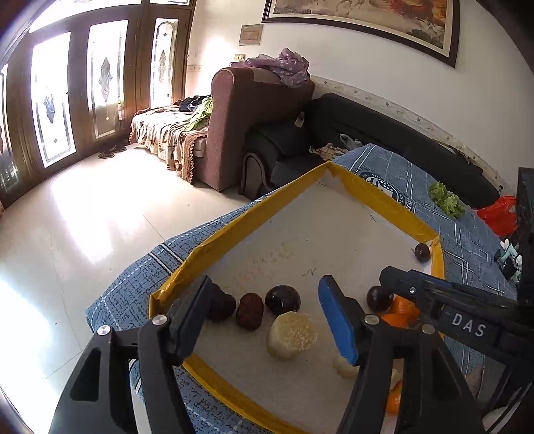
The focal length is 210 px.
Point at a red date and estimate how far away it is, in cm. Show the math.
Pixel: (249, 311)
Endpoints: (237, 307), (263, 316)
Size in the image = √((263 − 237)² + (316 − 307)²) = 28 px
Real size ≈ 2.0 cm
Depth = focal length × real size ÷ size in the image = 210 × 2.0 ÷ 28 = 15.0 cm
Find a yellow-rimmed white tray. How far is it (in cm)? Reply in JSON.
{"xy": [254, 214], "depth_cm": 19.3}
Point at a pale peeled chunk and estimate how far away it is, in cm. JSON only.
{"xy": [291, 340], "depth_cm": 11.7}
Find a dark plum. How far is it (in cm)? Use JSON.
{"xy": [379, 298], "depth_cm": 16.9}
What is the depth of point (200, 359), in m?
0.116
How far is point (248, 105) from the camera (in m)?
1.137
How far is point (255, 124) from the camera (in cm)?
128.0
